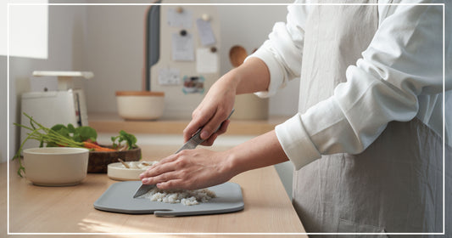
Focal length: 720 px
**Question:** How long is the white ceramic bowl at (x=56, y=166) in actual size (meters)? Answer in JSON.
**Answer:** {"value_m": 0.16}

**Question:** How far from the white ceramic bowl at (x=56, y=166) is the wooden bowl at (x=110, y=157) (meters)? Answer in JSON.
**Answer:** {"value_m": 0.25}

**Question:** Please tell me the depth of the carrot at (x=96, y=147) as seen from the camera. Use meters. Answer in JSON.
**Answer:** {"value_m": 2.10}

